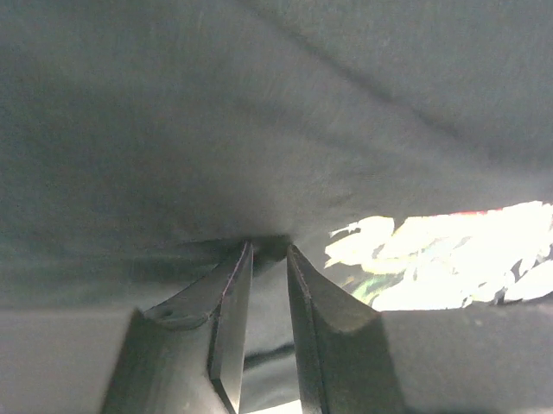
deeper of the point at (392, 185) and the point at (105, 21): point at (392, 185)
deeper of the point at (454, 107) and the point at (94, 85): point at (454, 107)
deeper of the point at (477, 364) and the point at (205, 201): point at (205, 201)
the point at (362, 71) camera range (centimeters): 11.0
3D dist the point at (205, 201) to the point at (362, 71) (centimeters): 7.0
